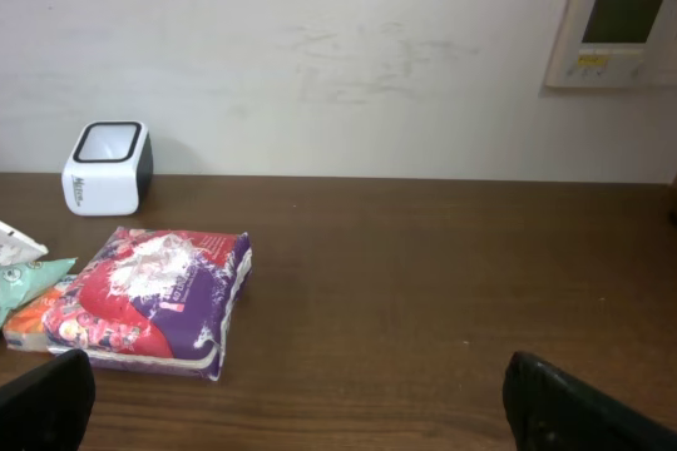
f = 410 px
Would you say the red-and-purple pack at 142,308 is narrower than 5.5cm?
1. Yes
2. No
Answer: 2
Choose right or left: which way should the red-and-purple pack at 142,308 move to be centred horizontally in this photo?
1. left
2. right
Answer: 2
